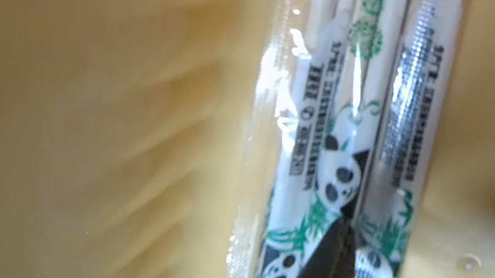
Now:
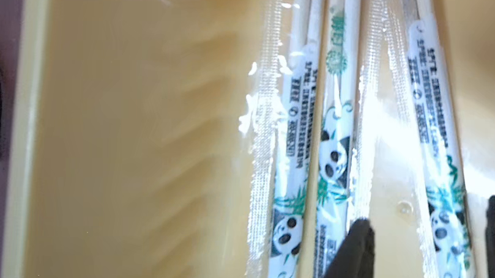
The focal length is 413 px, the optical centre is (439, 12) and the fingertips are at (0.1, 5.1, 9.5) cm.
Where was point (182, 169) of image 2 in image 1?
[155, 190]
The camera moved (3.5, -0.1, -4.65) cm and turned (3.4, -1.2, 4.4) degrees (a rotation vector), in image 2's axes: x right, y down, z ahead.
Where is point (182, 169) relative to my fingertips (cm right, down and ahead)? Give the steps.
Same point in image 1: (155, 190)
Lens distortion: small
With the camera's turn undone = (155, 190) rotated by (-3.4, 1.2, -4.4) degrees = (175, 239)
Disparity in y = 239 - 169 = 70 px
Pixels from centre = 239 - 12 = 227 px
Depth = (focal length * move down - pixels from centre * move ahead) / disparity = (413 * (-0.1) - 227 * (-4.65)) / 70 = (-41.3 - (-1055.55)) / 70 = 1014.25 / 70 = 14.5 cm
Right of the camera ~ -9.0 cm
Down from the camera ~ 5.2 cm
Offset = (right, down, depth) - fingertips = (-9.0, 5.2, 14.5) - (0.1, 5.1, 9.5) = (-9.1, 0.1, 5.0) cm
If I closed now, would that point be between the fingertips? no
